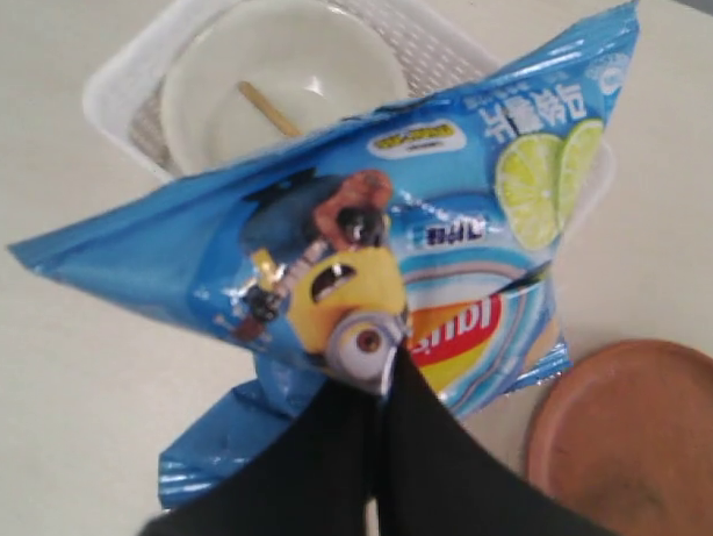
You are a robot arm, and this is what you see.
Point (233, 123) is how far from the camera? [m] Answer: 0.350 m
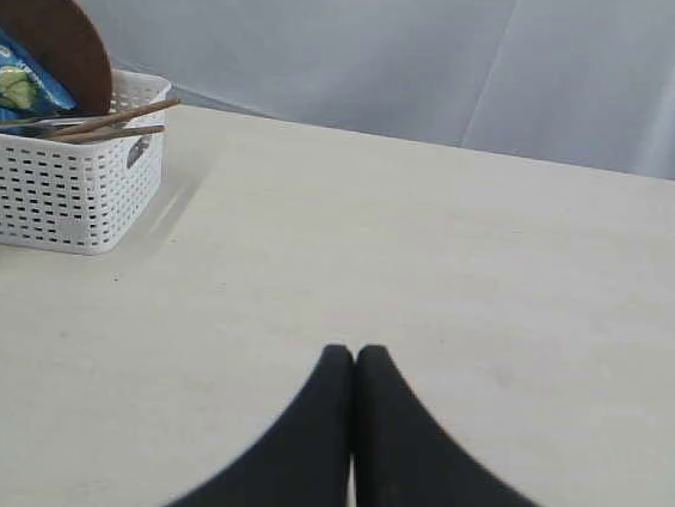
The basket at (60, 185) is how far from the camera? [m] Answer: 0.403 m
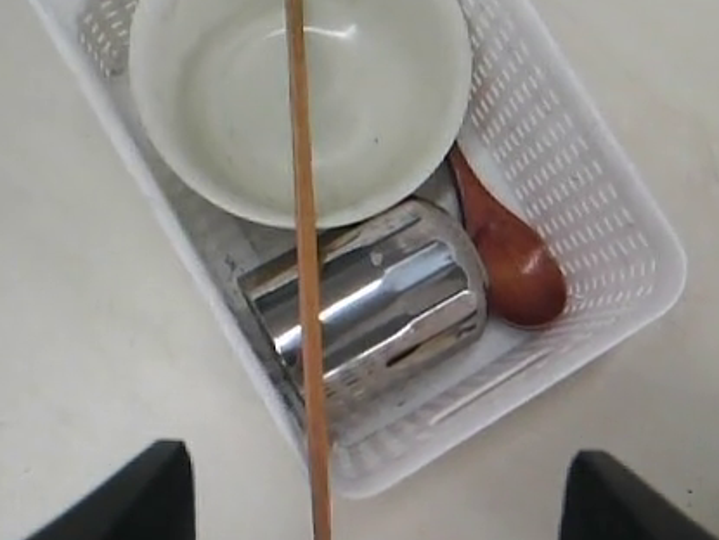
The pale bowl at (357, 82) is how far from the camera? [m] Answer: 0.377 m
